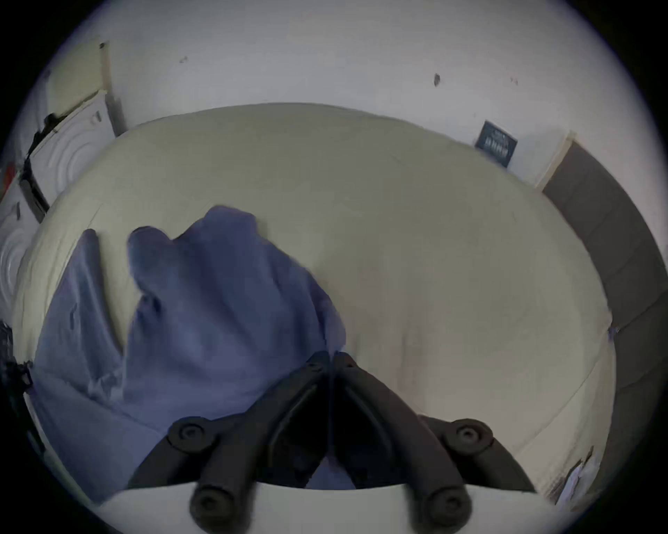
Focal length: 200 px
Query: Which one is closer to the lens, the point at (367, 222) or the point at (378, 119), in this image? Tell me briefly.
Result: Closer: the point at (367, 222)
Query: Measure how much further back the point at (232, 136) is relative to the point at (248, 159). Tell me briefly.
Result: Around 52 mm deeper.
Query: Determine whether the point at (347, 166) is located at a distance greater than 580 mm from the camera. Answer yes or no.
Result: No
Query: Can you tell how much farther the camera is from the point at (406, 140) than from the point at (500, 299)? Tell me briefly.
Result: 201 mm, approximately.
